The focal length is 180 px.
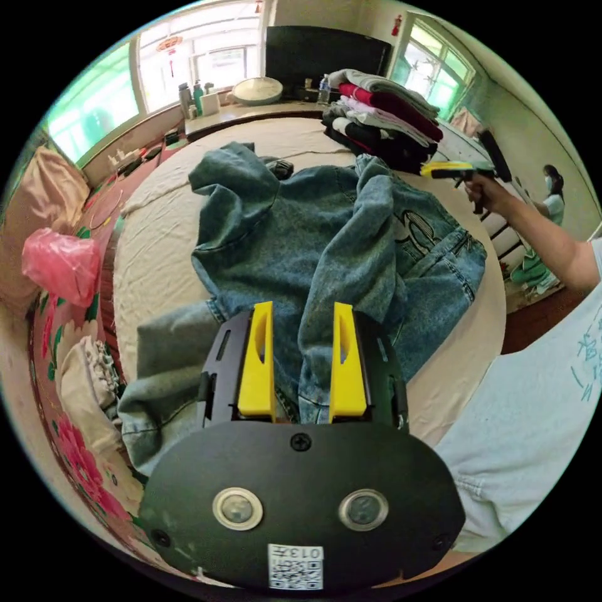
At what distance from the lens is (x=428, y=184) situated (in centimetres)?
44.7

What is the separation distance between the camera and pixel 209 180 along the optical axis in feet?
0.845

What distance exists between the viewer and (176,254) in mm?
268

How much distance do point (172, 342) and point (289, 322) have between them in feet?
0.486

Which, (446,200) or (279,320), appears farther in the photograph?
(446,200)

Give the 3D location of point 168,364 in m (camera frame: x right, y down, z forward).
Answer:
(-0.171, 0.073, 0.174)

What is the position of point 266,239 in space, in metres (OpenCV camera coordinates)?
(-0.063, -0.107, 0.272)

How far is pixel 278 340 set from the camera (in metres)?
0.217

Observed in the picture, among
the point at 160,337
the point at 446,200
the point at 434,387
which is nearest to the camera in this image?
the point at 160,337

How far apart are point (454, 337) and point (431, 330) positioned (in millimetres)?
88

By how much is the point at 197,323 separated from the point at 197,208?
290 millimetres

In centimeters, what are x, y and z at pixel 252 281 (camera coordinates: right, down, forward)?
(-7.5, -3.5, 24.5)

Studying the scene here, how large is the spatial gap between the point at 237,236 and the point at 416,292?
30.8 centimetres

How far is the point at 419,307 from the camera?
10.18 inches

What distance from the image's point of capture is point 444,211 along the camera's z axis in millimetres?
366

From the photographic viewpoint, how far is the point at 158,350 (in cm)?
16.7

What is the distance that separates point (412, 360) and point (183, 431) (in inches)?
12.73

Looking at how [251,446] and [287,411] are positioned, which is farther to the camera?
[287,411]

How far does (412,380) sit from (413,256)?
22.6cm

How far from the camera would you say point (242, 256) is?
10.17 inches

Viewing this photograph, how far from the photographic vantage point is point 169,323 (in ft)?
0.544

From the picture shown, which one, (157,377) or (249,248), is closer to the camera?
(157,377)

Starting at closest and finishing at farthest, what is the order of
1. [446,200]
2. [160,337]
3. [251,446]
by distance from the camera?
[251,446] → [160,337] → [446,200]
